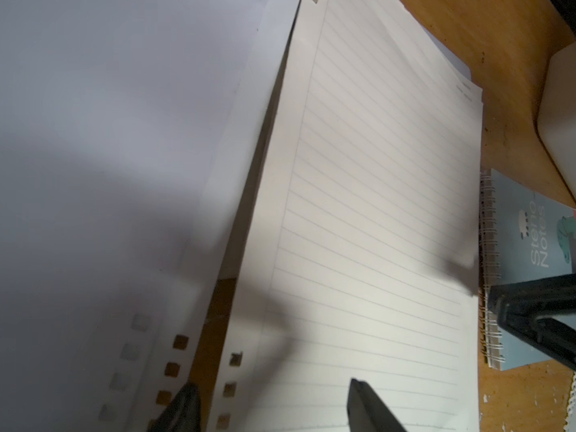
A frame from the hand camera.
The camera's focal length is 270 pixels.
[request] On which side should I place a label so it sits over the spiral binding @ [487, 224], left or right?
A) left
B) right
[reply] B)
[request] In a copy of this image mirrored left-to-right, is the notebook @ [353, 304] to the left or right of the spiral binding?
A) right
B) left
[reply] A)
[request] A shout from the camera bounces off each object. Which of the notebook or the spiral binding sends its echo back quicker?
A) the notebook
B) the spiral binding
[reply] A)
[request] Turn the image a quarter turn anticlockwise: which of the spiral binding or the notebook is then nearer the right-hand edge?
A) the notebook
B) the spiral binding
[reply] A)
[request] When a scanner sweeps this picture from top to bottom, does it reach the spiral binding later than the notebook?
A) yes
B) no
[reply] B)
